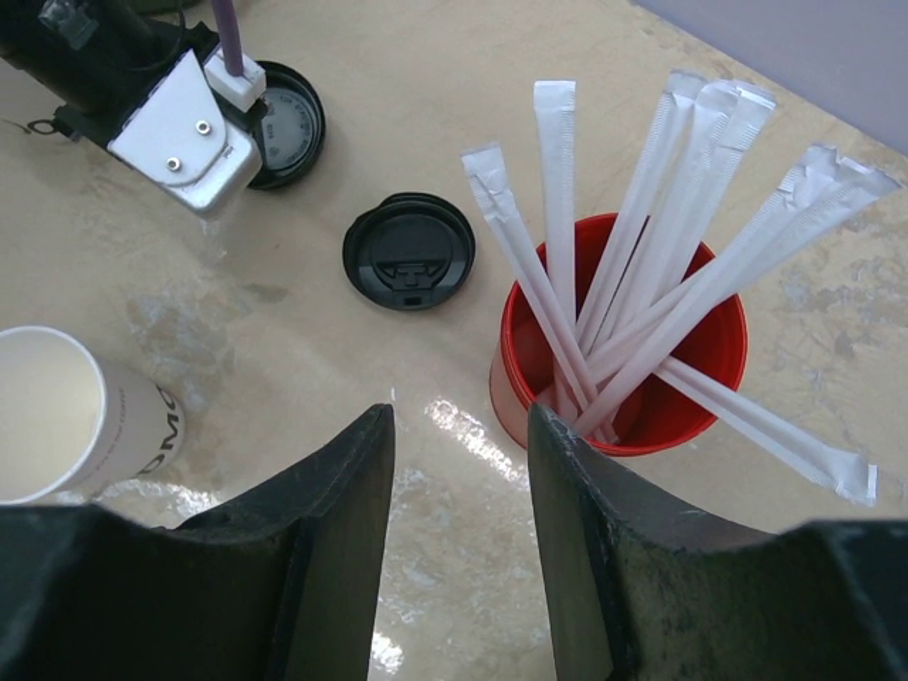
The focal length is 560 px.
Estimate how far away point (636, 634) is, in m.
0.06
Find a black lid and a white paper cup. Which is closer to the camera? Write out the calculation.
Black lid: at (412, 247), depth ≈ 40.2 cm
White paper cup: at (82, 419), depth ≈ 33.3 cm
Comparison: 33.3 < 40.2
Closer: white paper cup
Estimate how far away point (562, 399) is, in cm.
31.8
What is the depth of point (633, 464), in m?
0.37
